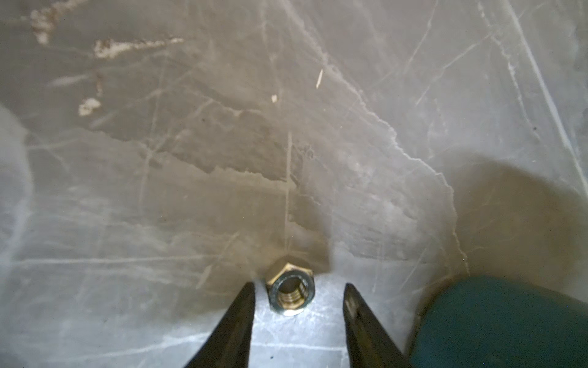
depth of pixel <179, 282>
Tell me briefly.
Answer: Seen from the camera, pixel <179, 282> lies at a depth of 9.0 cm.
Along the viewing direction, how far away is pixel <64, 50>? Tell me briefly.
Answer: The depth of pixel <64, 50> is 7.2 cm.
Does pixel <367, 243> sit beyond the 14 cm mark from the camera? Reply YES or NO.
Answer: NO
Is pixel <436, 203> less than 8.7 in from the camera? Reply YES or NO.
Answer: YES
